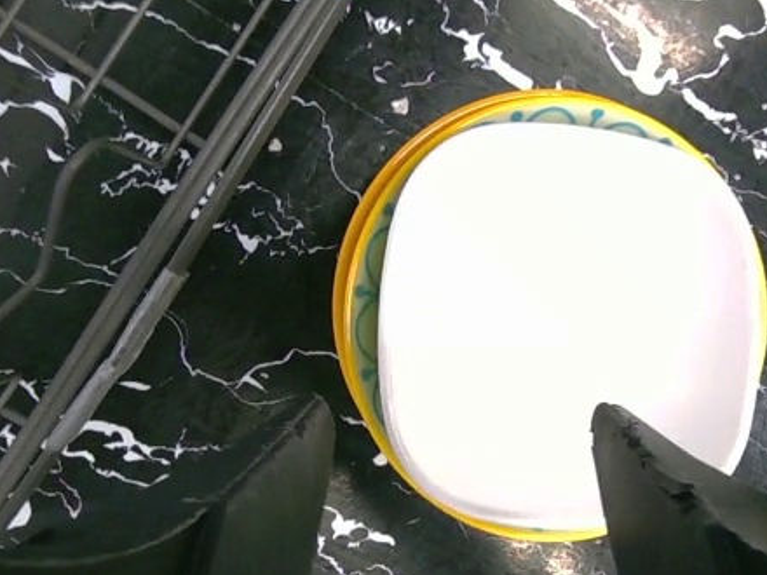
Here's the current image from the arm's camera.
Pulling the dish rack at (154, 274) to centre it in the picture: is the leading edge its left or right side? right
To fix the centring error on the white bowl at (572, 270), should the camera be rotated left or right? right
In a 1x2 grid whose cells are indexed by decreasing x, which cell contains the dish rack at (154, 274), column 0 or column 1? column 1
